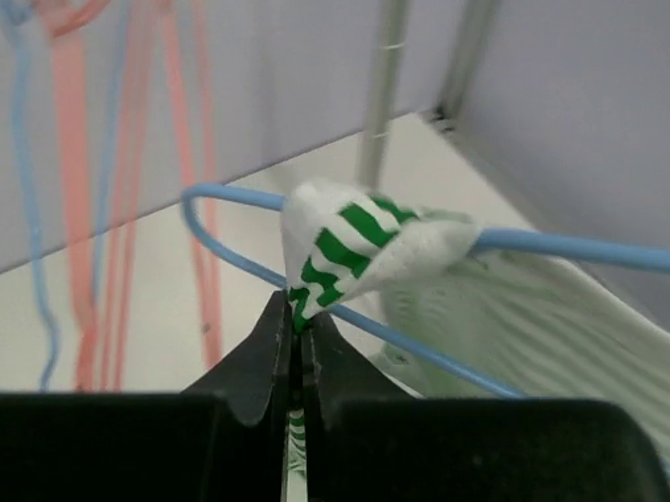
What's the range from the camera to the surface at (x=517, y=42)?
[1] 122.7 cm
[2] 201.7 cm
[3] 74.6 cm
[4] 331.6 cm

3

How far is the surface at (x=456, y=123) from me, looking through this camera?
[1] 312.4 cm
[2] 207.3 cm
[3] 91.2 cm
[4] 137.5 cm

3

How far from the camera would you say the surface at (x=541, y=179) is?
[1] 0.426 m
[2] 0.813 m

2

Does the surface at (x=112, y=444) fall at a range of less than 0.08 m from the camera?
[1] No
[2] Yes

2

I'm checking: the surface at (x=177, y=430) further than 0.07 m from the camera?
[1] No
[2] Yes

1

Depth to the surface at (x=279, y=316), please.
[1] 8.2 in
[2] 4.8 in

2

